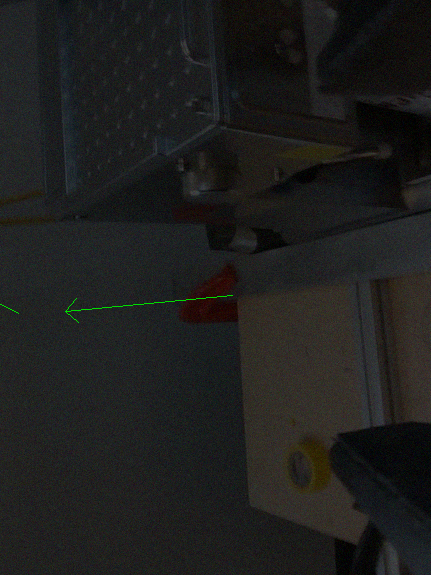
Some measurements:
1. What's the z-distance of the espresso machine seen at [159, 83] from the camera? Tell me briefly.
It's roughly 33.5cm from the lens.
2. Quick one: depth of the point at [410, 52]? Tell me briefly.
The point at [410, 52] sits about 10.0cm away.
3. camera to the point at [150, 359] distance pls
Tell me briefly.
105.4cm.
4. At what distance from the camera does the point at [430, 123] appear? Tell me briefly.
The depth is 49.9cm.
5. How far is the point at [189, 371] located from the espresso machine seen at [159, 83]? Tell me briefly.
About 80.4cm apart.
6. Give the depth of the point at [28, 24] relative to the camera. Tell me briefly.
Estimated at 99.7cm.
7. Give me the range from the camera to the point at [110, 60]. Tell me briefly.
Somewhere near 38.6cm.
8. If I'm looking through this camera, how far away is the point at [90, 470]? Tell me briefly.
Somewhere near 97.7cm.
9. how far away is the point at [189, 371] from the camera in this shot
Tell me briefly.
The camera is 109.3cm from the point at [189, 371].
